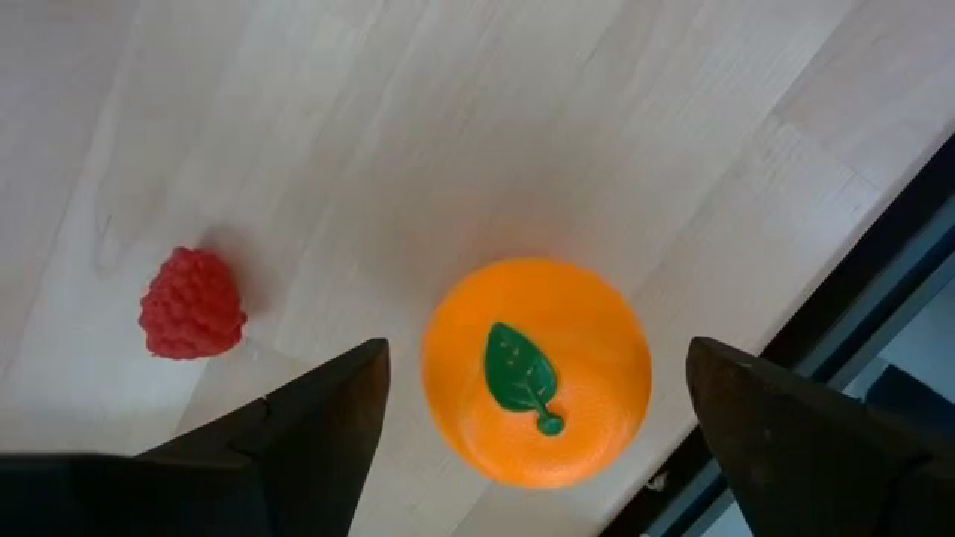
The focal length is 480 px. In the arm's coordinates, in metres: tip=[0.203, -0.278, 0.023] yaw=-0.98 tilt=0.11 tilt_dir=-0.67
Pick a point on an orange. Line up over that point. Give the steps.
Orange: pixel (537, 375)
Spot straight below the gripper: (526, 357)
Offset right in the picture ~ -0.002 m
Offset up in the picture ~ 0.009 m, ignoring height (the point only appears below the landing spot because of the viewpoint)
Picture right, in the arm's axes = (cos(yaw), sin(yaw)) = (cos(-0.98), sin(-0.98)) = (0.557, -0.830)
Picture up, in the arm's axes = (-sin(yaw), cos(yaw)) = (0.830, 0.557)
Move = offset right * picture right + offset up * picture up = -0.002 * (0.557, -0.830) + 0.009 * (0.830, 0.557) = (0.006, 0.007) m
Target = tip + move = (0.203, -0.278) + (0.006, 0.007) = (0.209, -0.271) m
Length of the move = sqrt(0.006**2 + 0.007**2) = 0.009 m
Already lined up (within 0.02 m)? 0.009 < 0.02, so yes
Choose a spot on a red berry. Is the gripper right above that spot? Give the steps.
Red berry: pixel (191, 303)
Spot straight below the gripper: (526, 357)
Offset right in the picture ~ -0.077 m
Offset up in the picture ~ 0.012 m
Picture right, in the arm's axes = (cos(yaw), sin(yaw)) = (cos(-0.98), sin(-0.98)) = (0.557, -0.830)
Picture up, in the arm's axes = (-sin(yaw), cos(yaw)) = (0.830, 0.557)
Move = offset right * picture right + offset up * picture up = -0.077 * (0.557, -0.830) + 0.012 * (0.830, 0.557) = (-0.033, 0.071) m
Target = tip + move = (0.203, -0.278) + (-0.033, 0.071) = (0.170, -0.207) m
Length of the move = sqrt((-0.033)**2 + 0.071**2) = 0.078 m
Lined up (within 0.02 m)? 0.078 >= 0.02, so no
